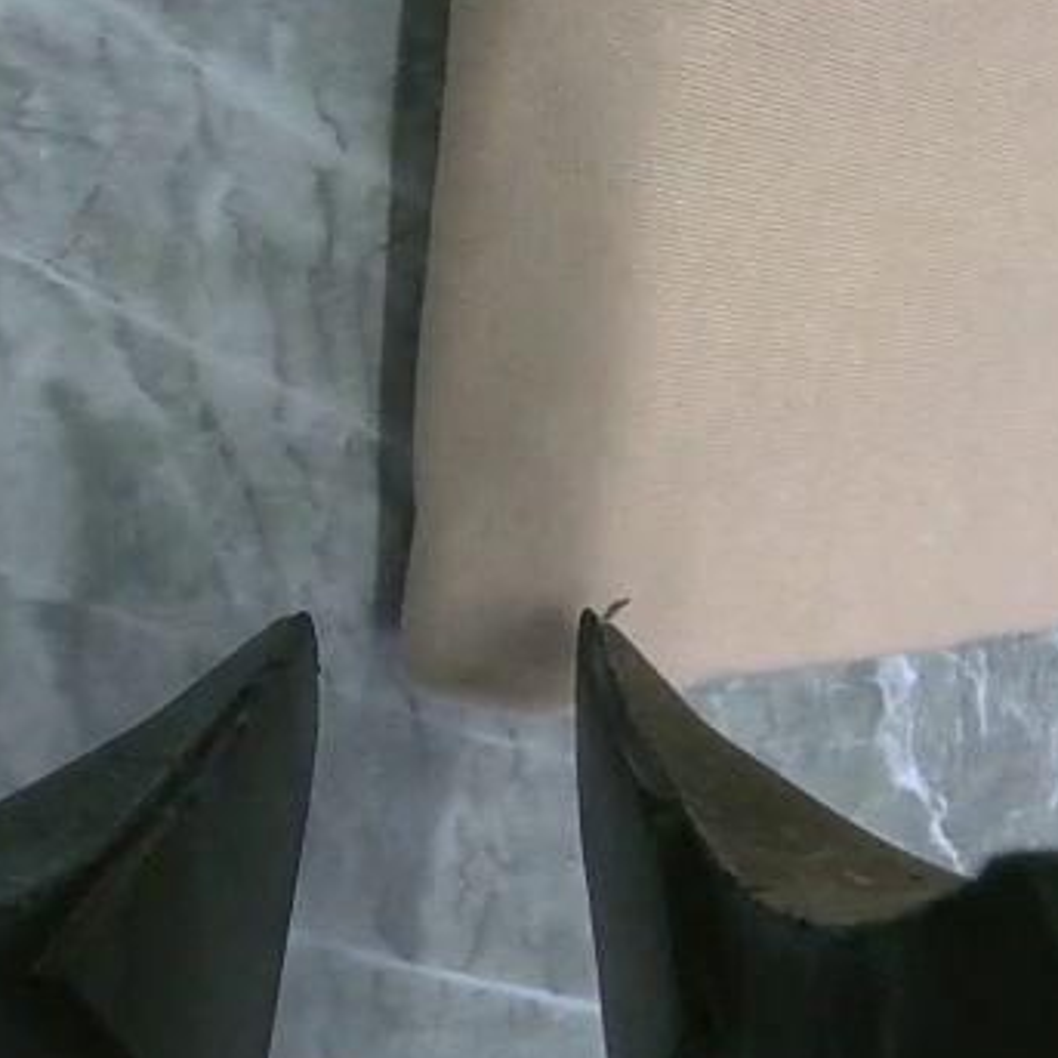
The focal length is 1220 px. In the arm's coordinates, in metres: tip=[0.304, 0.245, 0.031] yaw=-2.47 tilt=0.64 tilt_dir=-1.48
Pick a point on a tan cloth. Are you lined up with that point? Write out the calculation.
Tan cloth: at (942, 165)
Going straight down, the gripper lands at: (414, 616)
Error right in the picture ≈ 0.072 m
Error up in the picture ≈ 0.055 m
Picture right, in the arm's axes = (cos(yaw), sin(yaw)) = (cos(-2.47), sin(-2.47)) = (-0.783, -0.622)
Picture up, in the arm's axes = (-sin(yaw), cos(yaw)) = (0.622, -0.783)
Move = error right · picture right + error up · picture up = 0.072 · (-0.783, -0.622) + 0.055 · (0.622, -0.783) = (-0.022, -0.088) m
Goal = tip + move = (0.304, 0.245) + (-0.022, -0.088) = (0.282, 0.157) m
Length of the move = √((-0.022)² + (-0.088)²) = 0.091 m
Lined up (within 0.02 m)? 0.091 ≥ 0.02, so no
